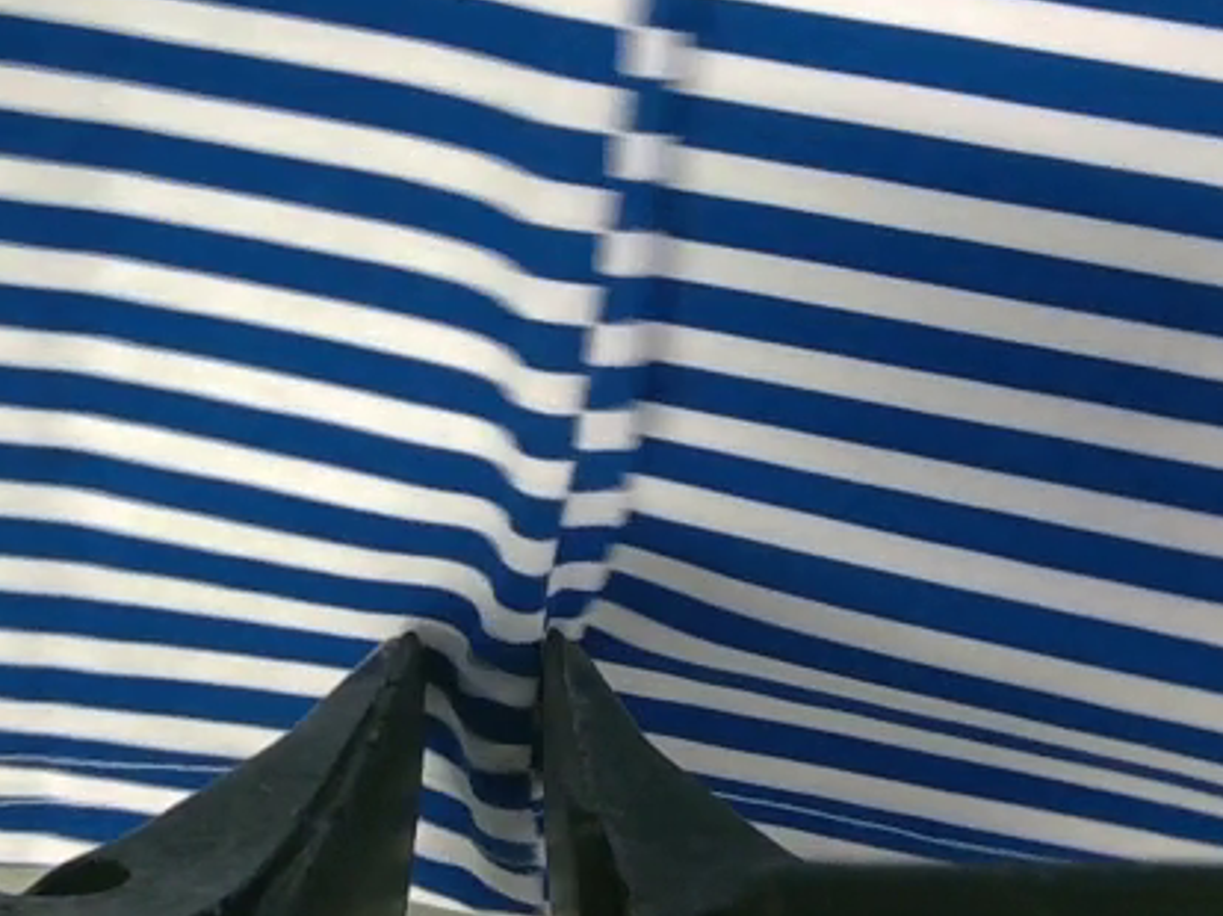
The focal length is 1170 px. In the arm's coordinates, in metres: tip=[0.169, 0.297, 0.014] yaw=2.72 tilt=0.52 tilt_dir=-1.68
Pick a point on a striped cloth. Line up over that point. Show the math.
Striped cloth: pixel (840, 267)
Spot straight below the gripper: (484, 657)
Error right in the image ≈ 0.040 m
Error up in the image ≈ 0.052 m
Image right, in the arm's axes = (cos(yaw), sin(yaw)) = (cos(2.72), sin(2.72)) = (-0.912, 0.409)
Image up, in the arm's axes = (-sin(yaw), cos(yaw)) = (-0.409, -0.912)
Move = error right × image right + error up × image up = 0.040 × (-0.912, 0.409) + 0.052 × (-0.409, -0.912) = (-0.058, -0.031) m
Goal = tip + move = (0.169, 0.297) + (-0.058, -0.031) = (0.111, 0.266) m
Length of the move = √((-0.058)² + (-0.031)²) = 0.066 m
Lined up before the move (within 0.02 m)? 0.066 ≥ 0.02, so no
